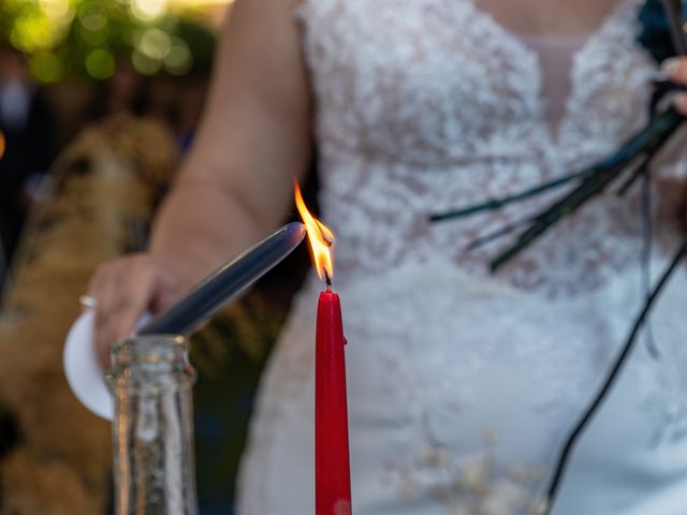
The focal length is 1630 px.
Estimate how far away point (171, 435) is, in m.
1.087
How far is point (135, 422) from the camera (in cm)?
107.9
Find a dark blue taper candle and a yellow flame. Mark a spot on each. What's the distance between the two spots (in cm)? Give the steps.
Dark blue taper candle: at (224, 284), depth ~ 97.7 cm
Yellow flame: at (317, 237), depth ~ 101.8 cm
Difference across the image ~ 6.2 cm
Depth difference = 101.8 - 97.7 = 4.1 cm
Distance = sqrt(difference across the image**2 + depth difference**2) = sqrt(6.2**2 + 4.1**2) = 7.4 cm
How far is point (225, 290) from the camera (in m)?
0.979
